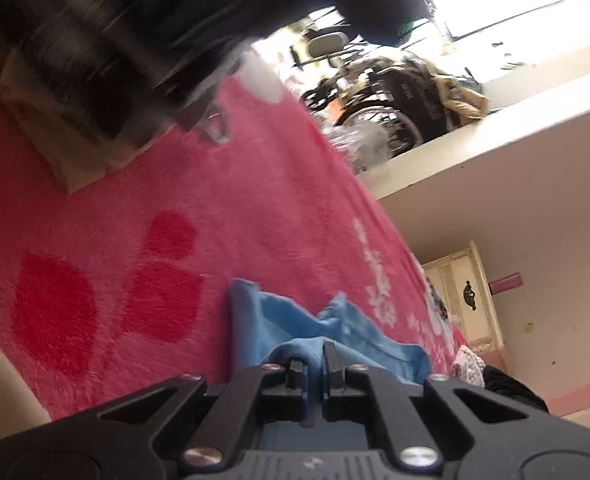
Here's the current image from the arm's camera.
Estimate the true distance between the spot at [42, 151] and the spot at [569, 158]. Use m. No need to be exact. 1.92 meters.
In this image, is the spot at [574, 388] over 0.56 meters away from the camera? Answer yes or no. Yes.
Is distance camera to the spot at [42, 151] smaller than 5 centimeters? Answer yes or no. No.
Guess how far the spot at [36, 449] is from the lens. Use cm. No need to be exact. 5 centimeters.
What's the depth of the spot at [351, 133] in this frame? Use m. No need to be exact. 1.76 meters.
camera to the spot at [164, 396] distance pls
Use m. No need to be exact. 0.08 meters.
